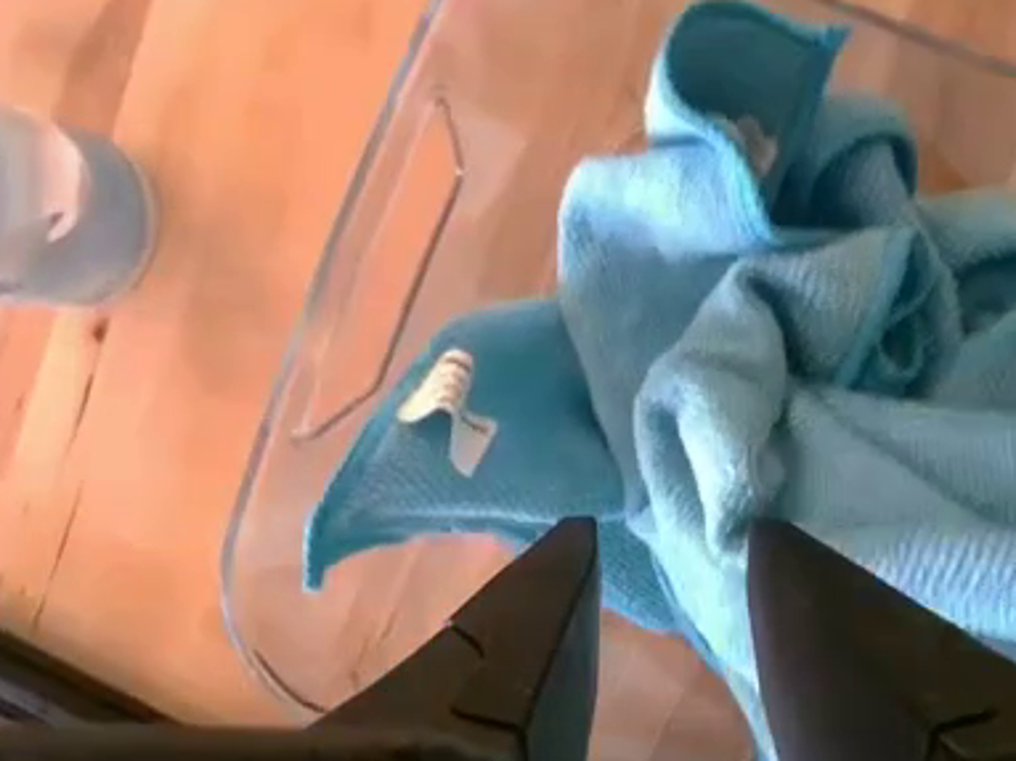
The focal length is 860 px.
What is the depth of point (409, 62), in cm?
26.3
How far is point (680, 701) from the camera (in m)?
0.27
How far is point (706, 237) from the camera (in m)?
0.18
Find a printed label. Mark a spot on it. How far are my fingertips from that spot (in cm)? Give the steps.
Where the fingertips would meet: pixel (685, 563), depth ≈ 11.0 cm
Printed label: pixel (444, 391), depth ≈ 18.9 cm
Forward = object depth - fingertip depth = 18.9 - 11.0 = 7.9 cm
Right of the fingertips ≈ -4.6 cm
Down from the fingertips ≈ -2.4 cm
Total distance = √(forward² + right² + down²) = √(7.9² + (-4.6)² + (-2.4)²) = 9.5 cm
